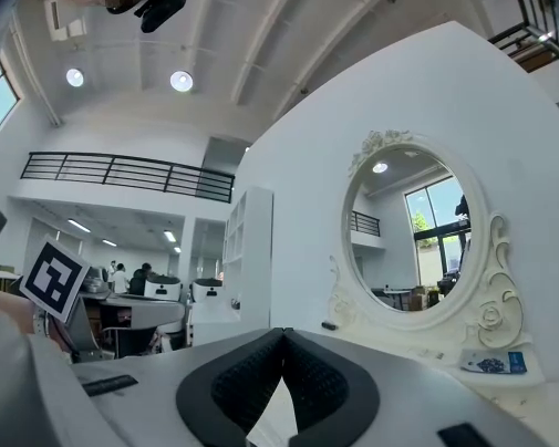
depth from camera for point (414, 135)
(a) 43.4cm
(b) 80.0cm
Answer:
(a) 43.4cm
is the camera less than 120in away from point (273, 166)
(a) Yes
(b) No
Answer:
(a) Yes
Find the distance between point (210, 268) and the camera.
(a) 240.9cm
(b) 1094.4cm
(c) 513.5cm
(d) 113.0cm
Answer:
(c) 513.5cm
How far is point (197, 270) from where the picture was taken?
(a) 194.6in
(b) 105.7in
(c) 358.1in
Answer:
(a) 194.6in
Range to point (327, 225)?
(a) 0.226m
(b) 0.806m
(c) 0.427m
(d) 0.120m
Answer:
(b) 0.806m
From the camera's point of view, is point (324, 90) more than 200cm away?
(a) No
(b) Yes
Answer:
(a) No
